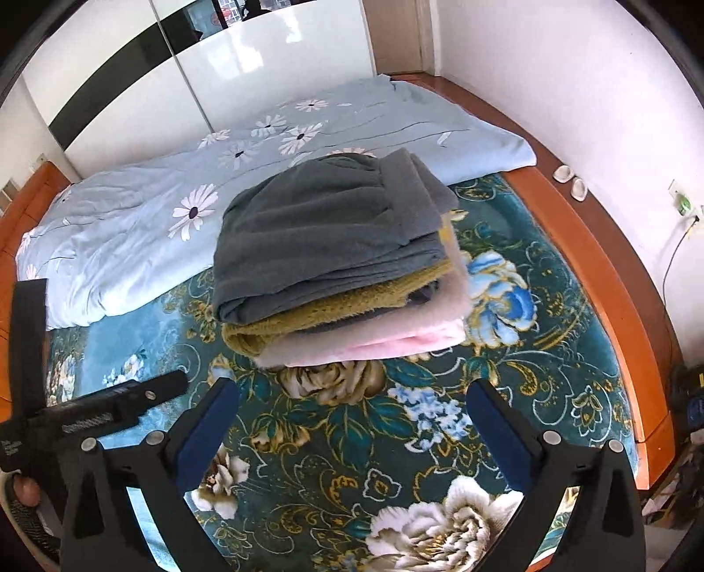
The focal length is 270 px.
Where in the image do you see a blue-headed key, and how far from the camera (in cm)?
not visible
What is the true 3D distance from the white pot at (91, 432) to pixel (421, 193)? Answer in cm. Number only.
no white pot in view
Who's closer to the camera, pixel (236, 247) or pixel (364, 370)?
pixel (236, 247)
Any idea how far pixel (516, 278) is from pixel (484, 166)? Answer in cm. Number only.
30.2
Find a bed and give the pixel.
(550, 334)
